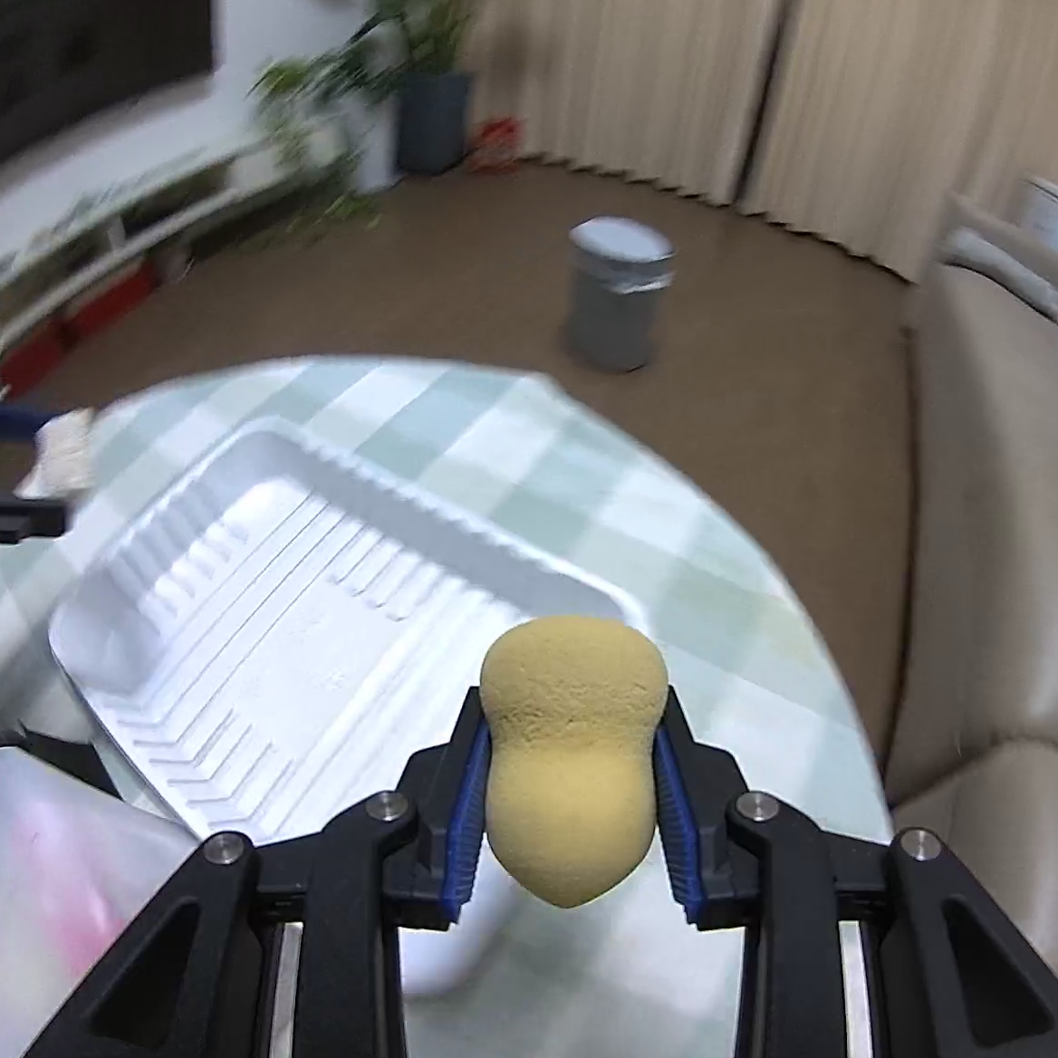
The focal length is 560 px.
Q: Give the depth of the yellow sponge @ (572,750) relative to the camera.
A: 9.0 centimetres
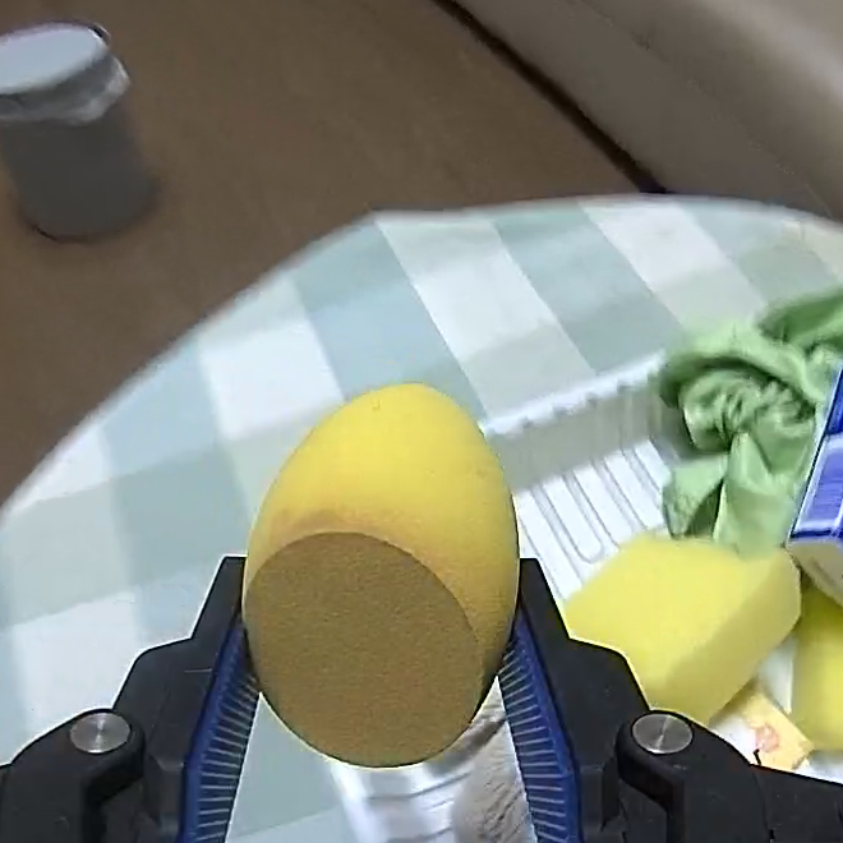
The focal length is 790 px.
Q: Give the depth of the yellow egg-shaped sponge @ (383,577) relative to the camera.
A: 9.0 centimetres
